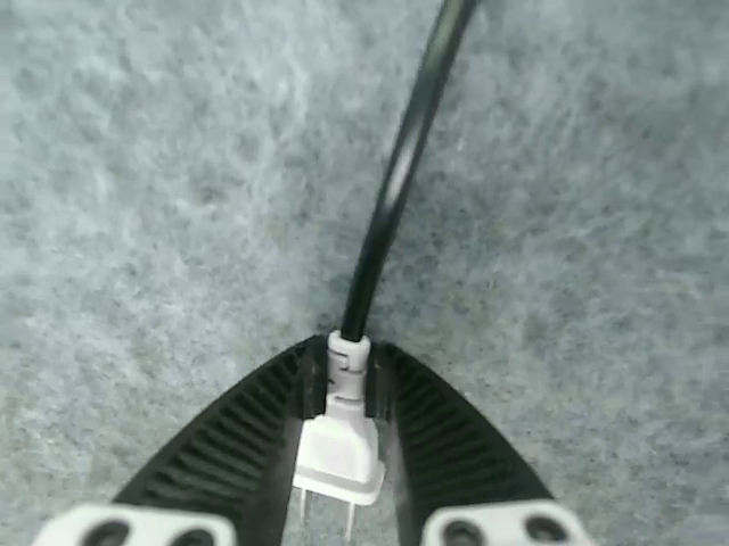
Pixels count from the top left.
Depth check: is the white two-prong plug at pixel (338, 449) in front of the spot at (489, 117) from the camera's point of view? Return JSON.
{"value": false}
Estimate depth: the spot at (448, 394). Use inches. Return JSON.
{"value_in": 4.2}
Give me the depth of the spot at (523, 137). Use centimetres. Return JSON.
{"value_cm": 10.8}
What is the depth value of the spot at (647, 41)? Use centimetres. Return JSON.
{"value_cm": 10.1}
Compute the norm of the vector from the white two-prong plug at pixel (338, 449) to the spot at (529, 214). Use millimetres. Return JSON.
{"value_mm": 73}
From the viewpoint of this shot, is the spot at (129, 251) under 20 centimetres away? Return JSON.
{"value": true}
